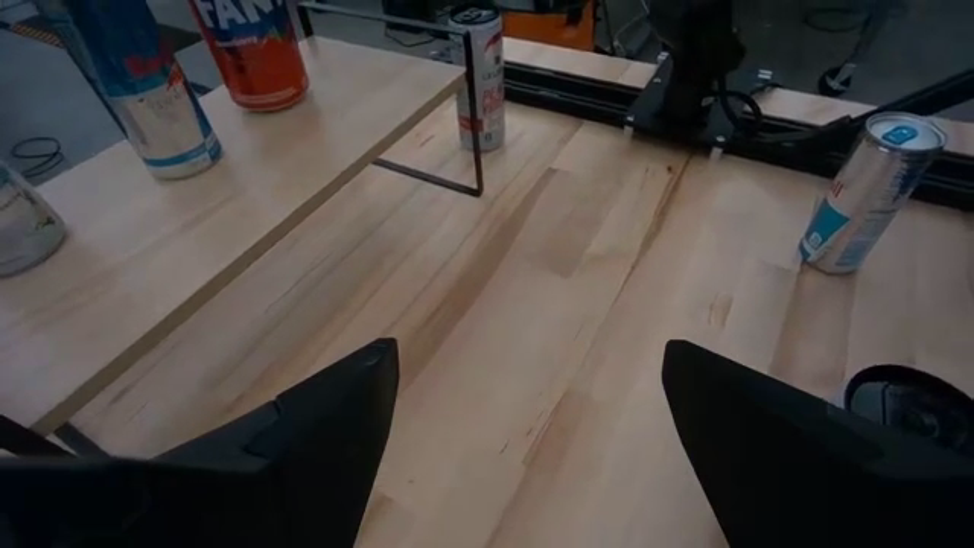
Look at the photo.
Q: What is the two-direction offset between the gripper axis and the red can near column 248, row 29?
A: To center the red can near column 248, row 29 on the tool axis, the gripper moves 18.5 centimeters to the left and 10.4 centimeters up.
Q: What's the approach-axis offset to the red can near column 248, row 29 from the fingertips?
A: The forward distance from the fingertips along the gripper's pointing direction to the red can near column 248, row 29 is 29.3 centimeters.
